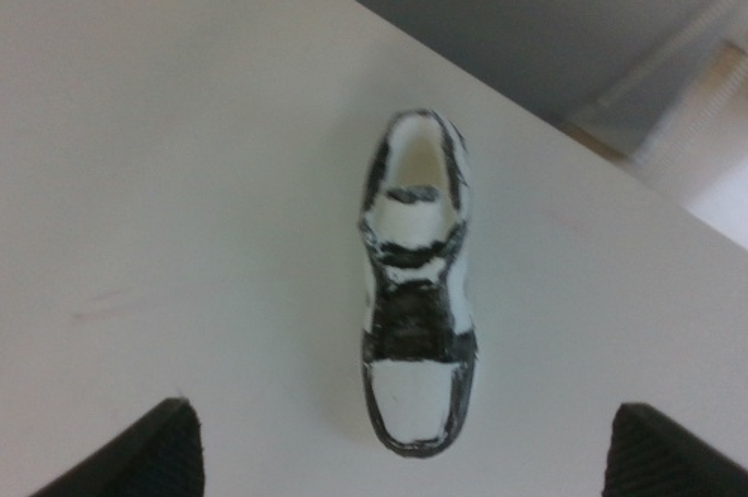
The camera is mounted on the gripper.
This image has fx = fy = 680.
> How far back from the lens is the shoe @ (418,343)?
~304mm
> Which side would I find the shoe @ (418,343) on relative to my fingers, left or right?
right
